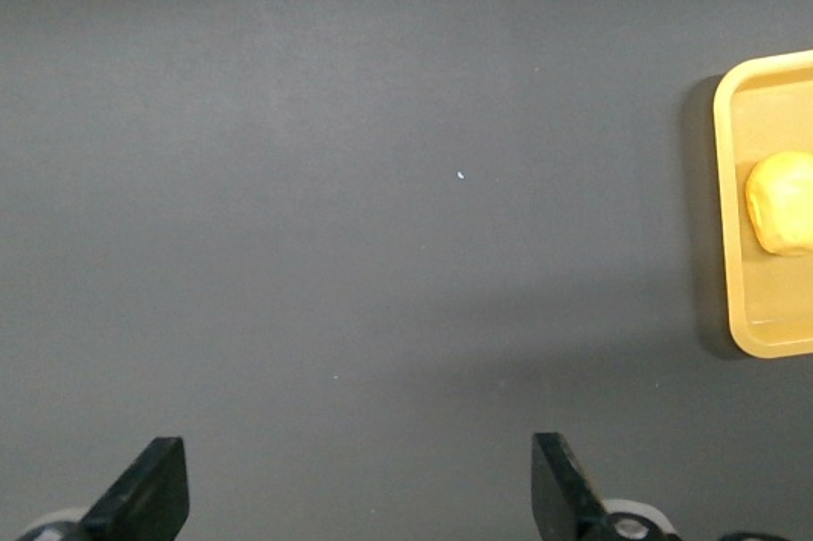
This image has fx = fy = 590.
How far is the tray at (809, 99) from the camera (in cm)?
52.1
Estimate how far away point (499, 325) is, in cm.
55.9
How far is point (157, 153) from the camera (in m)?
0.54
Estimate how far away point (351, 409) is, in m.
0.57
